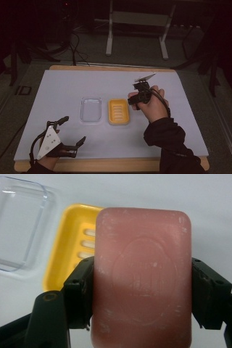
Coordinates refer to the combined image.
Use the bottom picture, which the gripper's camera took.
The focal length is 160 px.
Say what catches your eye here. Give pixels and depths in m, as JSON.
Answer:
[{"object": "pink soap bar", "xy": [142, 279], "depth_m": 0.071}]

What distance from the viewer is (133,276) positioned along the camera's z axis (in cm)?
7.1

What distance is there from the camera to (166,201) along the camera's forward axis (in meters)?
0.232

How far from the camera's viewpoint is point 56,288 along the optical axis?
215 mm

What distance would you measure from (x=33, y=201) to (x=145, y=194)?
17.8cm

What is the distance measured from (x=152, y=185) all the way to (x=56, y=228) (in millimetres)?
161

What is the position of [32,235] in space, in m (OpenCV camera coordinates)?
(-0.130, -0.040, 0.251)

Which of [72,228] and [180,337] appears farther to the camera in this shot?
[72,228]

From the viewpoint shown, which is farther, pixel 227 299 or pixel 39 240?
pixel 39 240

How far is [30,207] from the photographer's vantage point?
10.13 inches

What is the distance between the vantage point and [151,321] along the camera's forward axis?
0.071m

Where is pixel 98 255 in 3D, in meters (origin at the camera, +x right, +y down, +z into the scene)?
(-0.008, -0.002, 0.073)

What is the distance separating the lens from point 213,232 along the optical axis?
21.8cm

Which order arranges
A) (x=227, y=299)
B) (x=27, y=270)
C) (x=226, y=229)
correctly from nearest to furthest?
(x=227, y=299) → (x=226, y=229) → (x=27, y=270)

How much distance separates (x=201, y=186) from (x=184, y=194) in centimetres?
2.9

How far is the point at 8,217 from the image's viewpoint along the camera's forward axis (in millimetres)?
259

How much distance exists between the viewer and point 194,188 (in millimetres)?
230

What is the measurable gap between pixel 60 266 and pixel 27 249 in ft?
0.237
